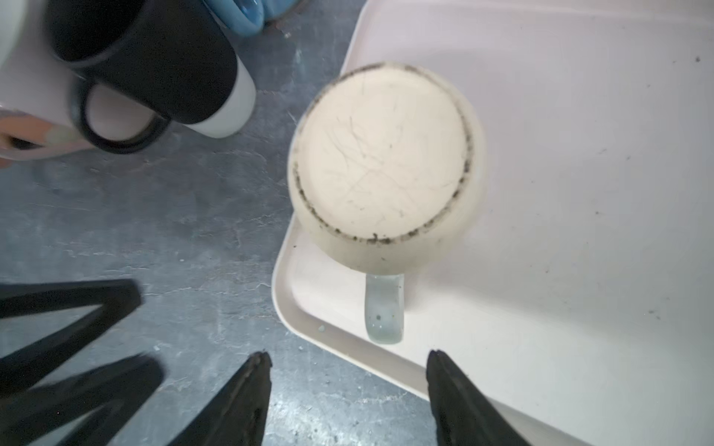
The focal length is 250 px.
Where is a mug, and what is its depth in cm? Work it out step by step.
Location: (388, 157)
Opposite edges: (292, 139), (458, 239)
Size in pixels = √((458 - 292)² + (239 - 139)²) = 194 px
Physical size ≈ 7.4 cm
Distance = focal length × physical size / size in pixels = 250 × 7.4 / 194 = 9.5 cm
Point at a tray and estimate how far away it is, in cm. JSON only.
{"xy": [566, 305], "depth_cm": 15.1}
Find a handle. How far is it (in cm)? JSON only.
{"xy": [132, 144], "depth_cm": 18.8}
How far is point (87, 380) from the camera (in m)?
0.079
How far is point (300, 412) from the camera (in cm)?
17.9
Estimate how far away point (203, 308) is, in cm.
20.9
